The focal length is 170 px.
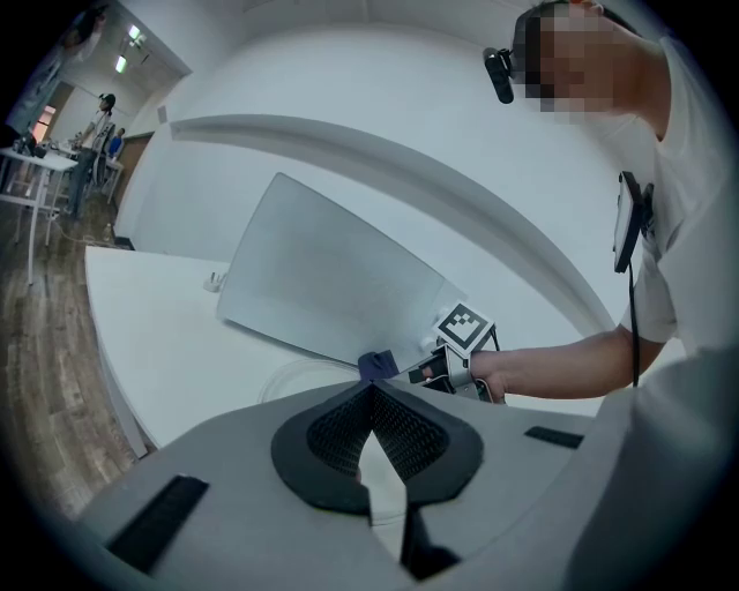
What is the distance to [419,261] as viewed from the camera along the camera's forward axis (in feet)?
1.060

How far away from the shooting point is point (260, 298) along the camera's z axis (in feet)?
0.809

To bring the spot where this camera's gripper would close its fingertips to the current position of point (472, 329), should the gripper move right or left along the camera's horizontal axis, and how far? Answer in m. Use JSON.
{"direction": "right", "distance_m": 0.129}

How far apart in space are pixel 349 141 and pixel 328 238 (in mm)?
807

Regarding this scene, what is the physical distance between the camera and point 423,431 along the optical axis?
59 millimetres

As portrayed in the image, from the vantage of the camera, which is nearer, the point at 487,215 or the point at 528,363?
the point at 528,363

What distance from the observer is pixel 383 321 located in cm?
32.9

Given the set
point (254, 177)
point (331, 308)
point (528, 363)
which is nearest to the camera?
point (528, 363)

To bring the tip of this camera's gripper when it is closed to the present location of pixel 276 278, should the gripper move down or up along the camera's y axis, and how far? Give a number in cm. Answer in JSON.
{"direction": "up", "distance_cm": 7.9}

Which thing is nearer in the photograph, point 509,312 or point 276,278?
point 276,278

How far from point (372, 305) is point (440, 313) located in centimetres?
16.0

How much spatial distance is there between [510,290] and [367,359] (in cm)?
87.3

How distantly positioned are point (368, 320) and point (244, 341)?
0.218 meters

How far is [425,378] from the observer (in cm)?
23.1

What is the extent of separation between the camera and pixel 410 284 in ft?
1.075

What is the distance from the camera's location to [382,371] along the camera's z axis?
28.5 cm

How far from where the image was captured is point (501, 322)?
30.42 inches

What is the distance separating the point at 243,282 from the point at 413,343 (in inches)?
13.40

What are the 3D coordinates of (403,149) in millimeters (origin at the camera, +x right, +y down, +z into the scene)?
(141, -624, 611)

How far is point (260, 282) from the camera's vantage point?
0.241 meters

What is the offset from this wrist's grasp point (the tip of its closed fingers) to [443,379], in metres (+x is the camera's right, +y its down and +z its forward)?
(0.095, 0.065, 0.110)

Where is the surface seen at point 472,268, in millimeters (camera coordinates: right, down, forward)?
(494, -130, 768)

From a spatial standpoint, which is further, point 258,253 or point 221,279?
point 221,279

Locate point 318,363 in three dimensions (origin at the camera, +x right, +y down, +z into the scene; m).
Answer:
(-0.093, 0.121, 0.291)

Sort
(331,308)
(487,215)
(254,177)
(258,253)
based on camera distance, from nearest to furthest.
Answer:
(258,253) < (331,308) < (487,215) < (254,177)

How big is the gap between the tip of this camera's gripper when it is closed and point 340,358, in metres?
0.230

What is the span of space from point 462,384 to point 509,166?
0.934m
